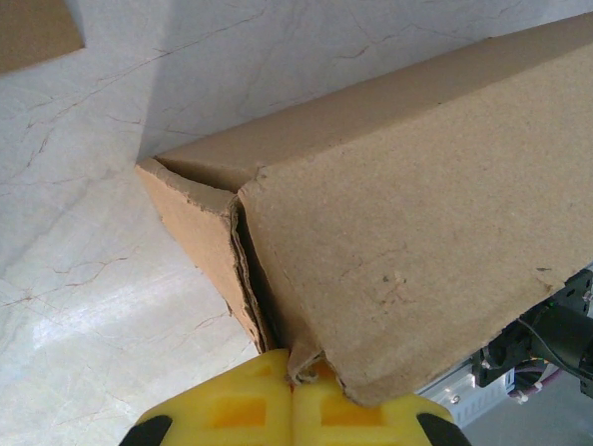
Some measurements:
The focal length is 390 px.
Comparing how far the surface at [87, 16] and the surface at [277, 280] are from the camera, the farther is the surface at [87, 16].
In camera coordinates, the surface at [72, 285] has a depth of 210 mm.
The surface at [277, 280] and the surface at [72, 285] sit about 173 mm from each other.
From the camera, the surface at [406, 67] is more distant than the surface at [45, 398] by 47 mm.
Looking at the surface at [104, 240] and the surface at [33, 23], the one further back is the surface at [104, 240].
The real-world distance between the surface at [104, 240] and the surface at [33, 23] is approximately 108 mm.
